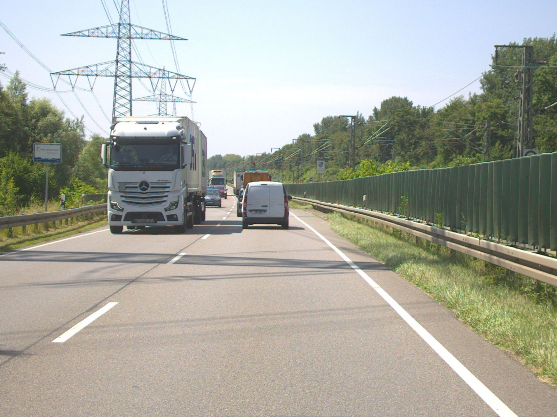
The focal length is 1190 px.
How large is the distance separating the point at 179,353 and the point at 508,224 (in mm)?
8682

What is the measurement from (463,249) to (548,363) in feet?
34.7

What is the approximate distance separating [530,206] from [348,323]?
422 cm

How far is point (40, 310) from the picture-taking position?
14514 millimetres

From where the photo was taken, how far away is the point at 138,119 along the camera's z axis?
41738 mm

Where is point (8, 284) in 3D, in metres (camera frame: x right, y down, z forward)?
(-4.13, 1.16, 18.34)

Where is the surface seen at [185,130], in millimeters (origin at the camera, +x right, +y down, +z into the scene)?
(-3157, -2609, 40304)

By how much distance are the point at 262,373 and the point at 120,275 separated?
10.8 meters

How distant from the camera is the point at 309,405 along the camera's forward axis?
8.44 meters

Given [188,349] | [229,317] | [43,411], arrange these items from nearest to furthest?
[43,411] → [188,349] → [229,317]

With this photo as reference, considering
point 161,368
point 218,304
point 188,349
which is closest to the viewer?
point 161,368

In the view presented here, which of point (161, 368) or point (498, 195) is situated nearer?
point (161, 368)

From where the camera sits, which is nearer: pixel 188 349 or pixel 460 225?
pixel 188 349

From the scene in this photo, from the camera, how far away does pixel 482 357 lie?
424 inches

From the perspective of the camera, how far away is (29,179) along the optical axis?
71.8 m

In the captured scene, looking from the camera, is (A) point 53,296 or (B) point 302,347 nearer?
(B) point 302,347

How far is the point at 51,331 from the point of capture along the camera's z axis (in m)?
12.6

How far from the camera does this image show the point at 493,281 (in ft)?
57.3

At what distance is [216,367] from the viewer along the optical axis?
10.1 metres

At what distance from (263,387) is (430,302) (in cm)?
707

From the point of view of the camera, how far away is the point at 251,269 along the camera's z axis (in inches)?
861

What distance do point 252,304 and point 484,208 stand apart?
6.42 metres

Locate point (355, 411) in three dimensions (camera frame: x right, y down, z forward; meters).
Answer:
(0.54, 1.40, 8.26)
